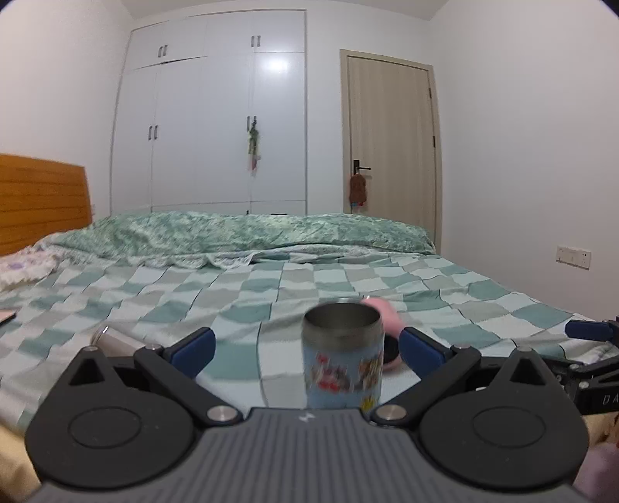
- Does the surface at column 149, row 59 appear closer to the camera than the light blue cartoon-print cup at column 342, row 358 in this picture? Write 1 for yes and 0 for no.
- 0
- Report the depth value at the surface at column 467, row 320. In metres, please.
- 0.510 m.
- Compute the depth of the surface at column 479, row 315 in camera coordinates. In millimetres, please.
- 524 mm.
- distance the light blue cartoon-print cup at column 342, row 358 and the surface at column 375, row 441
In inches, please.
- 7.9 in.
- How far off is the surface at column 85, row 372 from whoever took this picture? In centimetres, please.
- 6.9 cm.
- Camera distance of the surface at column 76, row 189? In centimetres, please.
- 150.6 cm.
